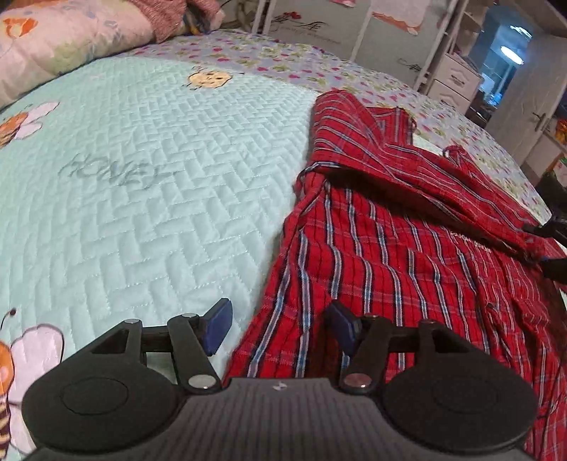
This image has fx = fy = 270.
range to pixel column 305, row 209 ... 20 centimetres
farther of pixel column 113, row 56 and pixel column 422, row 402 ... pixel column 113, row 56
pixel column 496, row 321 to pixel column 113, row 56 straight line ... 89 centimetres
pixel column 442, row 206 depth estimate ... 23 centimetres
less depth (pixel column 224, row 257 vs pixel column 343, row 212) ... pixel column 224, row 257
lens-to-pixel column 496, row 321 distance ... 17 centimetres
